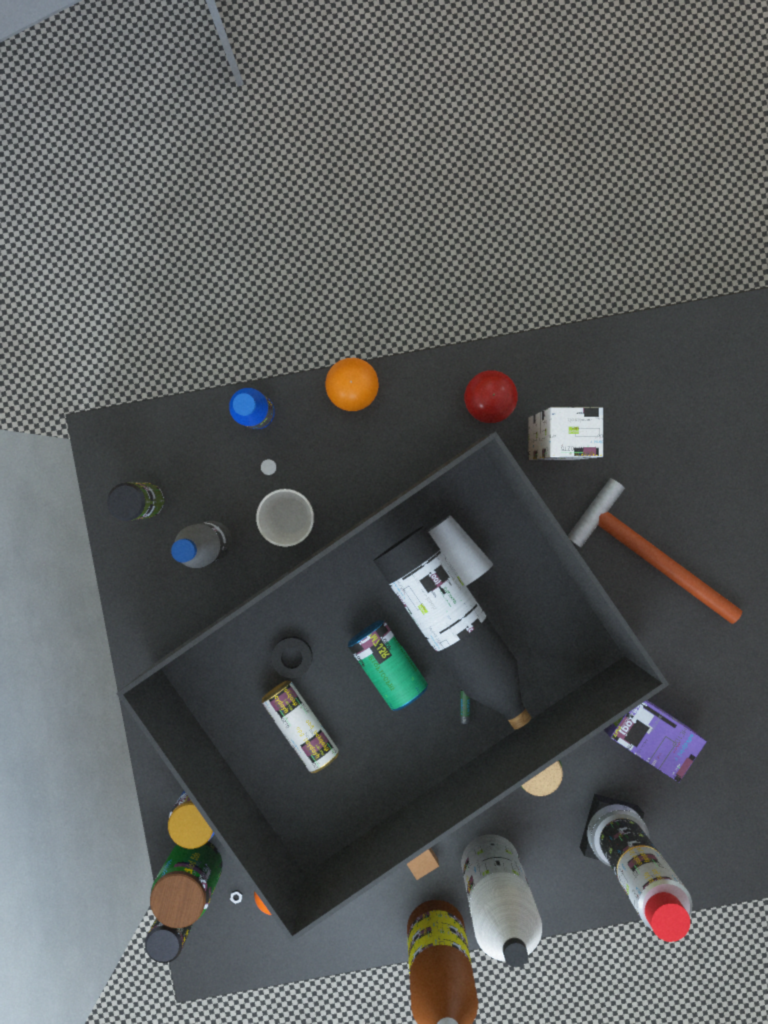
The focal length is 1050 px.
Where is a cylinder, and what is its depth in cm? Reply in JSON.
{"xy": [667, 916], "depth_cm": 123.6}
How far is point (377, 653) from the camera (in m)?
1.513
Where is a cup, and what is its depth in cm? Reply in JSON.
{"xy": [460, 550], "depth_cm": 150.7}
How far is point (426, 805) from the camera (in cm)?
152.1
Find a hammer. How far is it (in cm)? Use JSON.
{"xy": [646, 550], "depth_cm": 155.2}
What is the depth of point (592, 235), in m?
2.249
